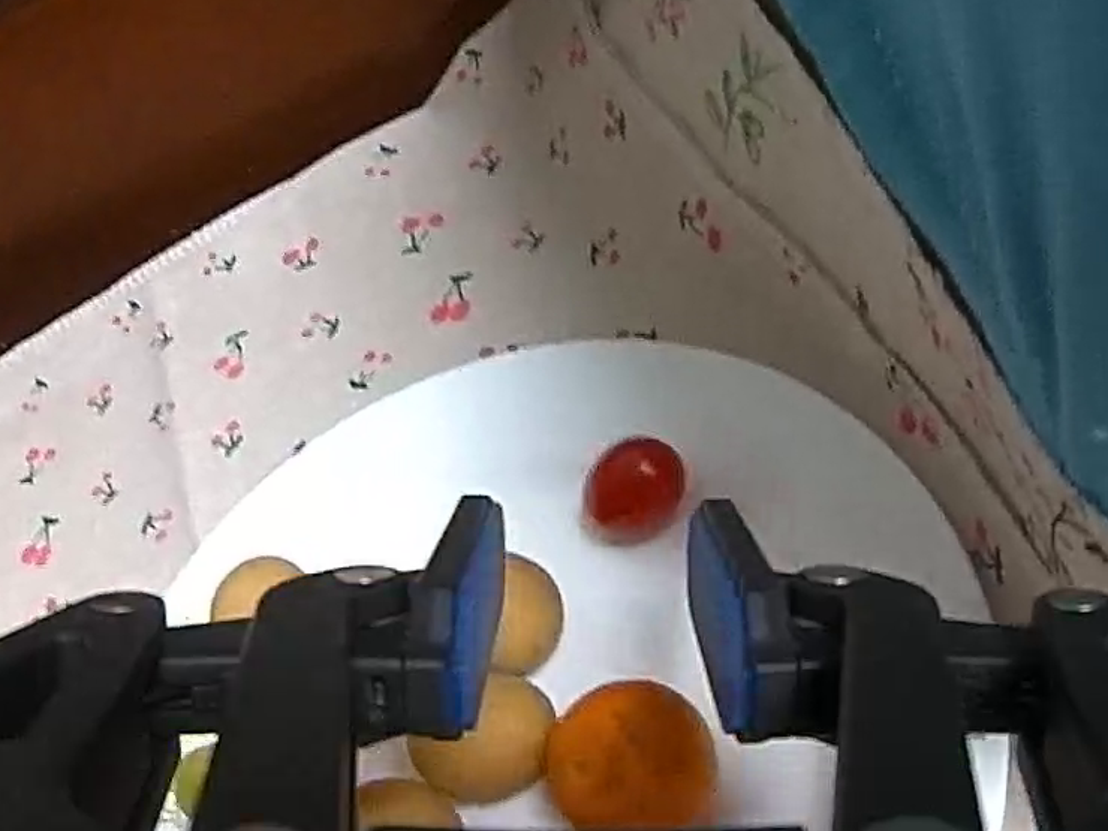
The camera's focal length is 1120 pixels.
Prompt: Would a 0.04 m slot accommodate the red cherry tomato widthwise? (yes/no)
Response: yes

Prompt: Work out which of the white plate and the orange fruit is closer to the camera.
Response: the orange fruit

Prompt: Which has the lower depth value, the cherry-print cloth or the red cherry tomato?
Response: It looks like the red cherry tomato is nearer.

